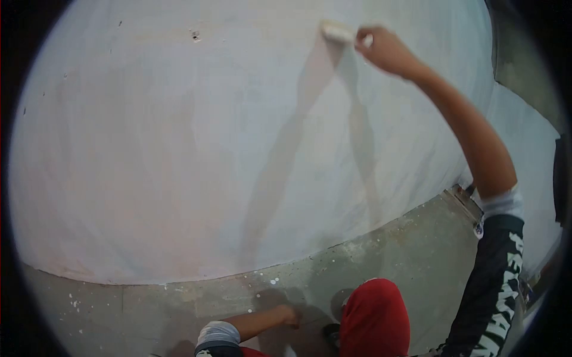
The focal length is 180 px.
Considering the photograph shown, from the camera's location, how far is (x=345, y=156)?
0.53 metres

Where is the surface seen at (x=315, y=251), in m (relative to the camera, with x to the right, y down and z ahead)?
(0.138, 0.366, 0.887)

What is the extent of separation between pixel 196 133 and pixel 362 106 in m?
0.42

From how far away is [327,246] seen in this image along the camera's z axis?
912 mm

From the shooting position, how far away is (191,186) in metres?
0.39

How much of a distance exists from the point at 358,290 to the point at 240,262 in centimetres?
49.1

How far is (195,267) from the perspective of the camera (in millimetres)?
582

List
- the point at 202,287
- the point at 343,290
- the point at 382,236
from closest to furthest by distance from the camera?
the point at 202,287, the point at 343,290, the point at 382,236

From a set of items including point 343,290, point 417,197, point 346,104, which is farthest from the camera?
point 417,197

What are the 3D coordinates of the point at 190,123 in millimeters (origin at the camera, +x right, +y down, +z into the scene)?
(-188, -109, 304)

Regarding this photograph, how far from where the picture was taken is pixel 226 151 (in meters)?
0.37

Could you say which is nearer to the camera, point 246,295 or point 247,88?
point 247,88

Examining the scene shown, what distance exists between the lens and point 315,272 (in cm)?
80.6

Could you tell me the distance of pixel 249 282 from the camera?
27.86 inches

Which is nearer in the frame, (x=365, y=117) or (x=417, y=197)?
(x=365, y=117)

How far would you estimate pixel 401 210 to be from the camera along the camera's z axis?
116.4 centimetres

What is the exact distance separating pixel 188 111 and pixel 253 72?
0.14 meters

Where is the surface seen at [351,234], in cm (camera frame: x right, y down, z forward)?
(35.0, 30.1, 94.7)

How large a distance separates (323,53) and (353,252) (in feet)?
3.12

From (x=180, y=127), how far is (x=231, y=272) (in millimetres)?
655

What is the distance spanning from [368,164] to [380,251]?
63.6 centimetres

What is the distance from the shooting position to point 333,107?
16.12 inches
